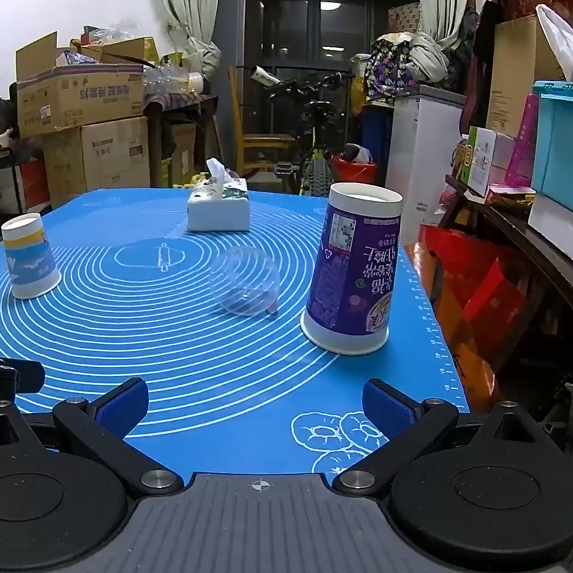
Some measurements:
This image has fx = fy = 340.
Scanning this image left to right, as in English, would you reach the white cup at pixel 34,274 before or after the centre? before
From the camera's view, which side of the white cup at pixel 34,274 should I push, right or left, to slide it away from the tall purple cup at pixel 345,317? right
